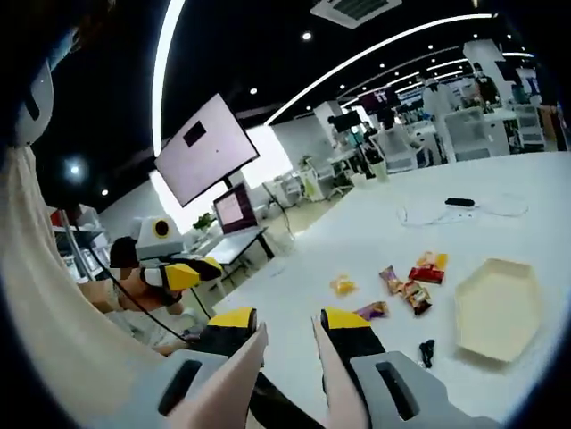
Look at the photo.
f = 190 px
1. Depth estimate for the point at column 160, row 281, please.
172 millimeters
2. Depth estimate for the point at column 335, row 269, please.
523 millimeters
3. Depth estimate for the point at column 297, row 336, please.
360 millimeters
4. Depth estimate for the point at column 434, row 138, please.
1781 millimeters
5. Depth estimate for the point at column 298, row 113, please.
5529 millimeters
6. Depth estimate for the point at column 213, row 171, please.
814 millimeters
